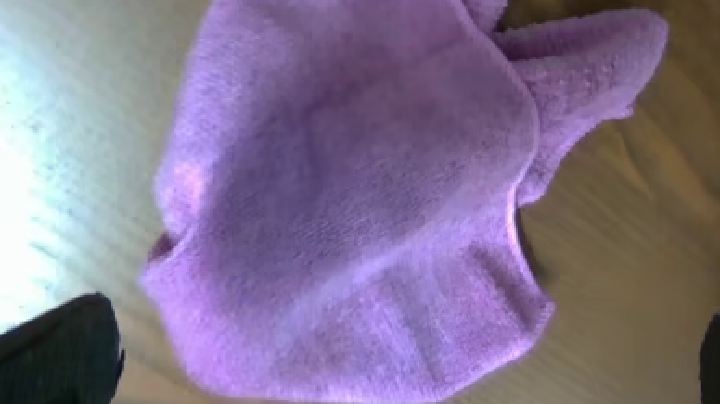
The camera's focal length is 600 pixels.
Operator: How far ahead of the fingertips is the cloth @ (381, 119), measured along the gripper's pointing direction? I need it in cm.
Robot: About 12.2 centimetres.
